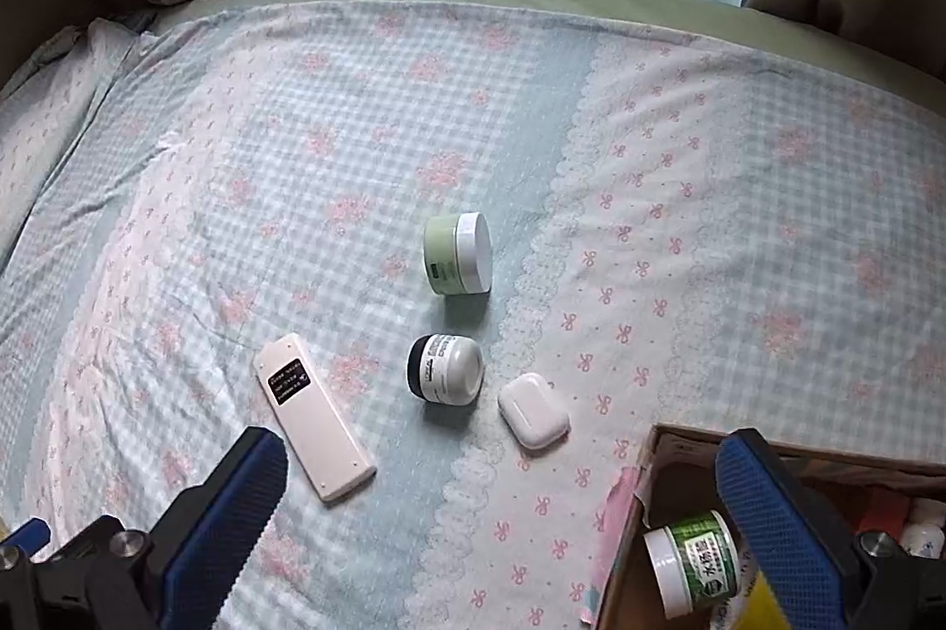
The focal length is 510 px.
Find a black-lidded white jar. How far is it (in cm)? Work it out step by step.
Pixel: (445, 371)
Edge pixels: (406, 368), (483, 372)
Size in the image = √((483 − 406)² + (372 − 368)²) = 77 px
Physical size ≈ 6.2 cm
Distance from the camera = focal length × physical size / size in the image = 510 × 6.2 / 77 = 41.1 cm
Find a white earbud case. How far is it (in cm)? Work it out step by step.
Pixel: (533, 411)
Edge pixels: (513, 379), (554, 443)
Size in the image = √((554 − 513)² + (443 − 379)²) = 76 px
Physical size ≈ 6.2 cm
Distance from the camera = focal length × physical size / size in the image = 510 × 6.2 / 76 = 41.6 cm
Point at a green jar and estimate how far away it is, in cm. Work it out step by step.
Pixel: (459, 254)
Edge pixels: (458, 215), (458, 296)
Size in the image = 296 − 215 = 81 px
Physical size ≈ 6.7 cm
Distance from the camera = focal length × physical size / size in the image = 510 × 6.7 / 81 = 42.2 cm
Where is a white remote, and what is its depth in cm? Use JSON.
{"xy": [314, 417], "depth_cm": 42.4}
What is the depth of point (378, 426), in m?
0.430
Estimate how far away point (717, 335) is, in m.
0.404
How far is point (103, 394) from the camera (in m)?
0.486
